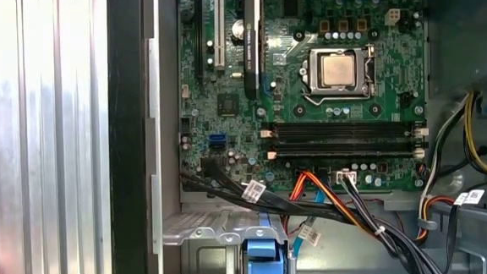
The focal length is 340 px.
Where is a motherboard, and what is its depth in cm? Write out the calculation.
Pixel: (314, 79)
Endpoints: (180, 80), (424, 80)
Apparent size = 424 - 180 = 244 px
Real size ≈ 24.4 cm
Distance = focal length × real size / apparent size = 340 × 24.4 / 244 = 34.0 cm
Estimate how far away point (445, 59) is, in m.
0.311
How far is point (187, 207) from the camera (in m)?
0.343
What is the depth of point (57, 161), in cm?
35.8
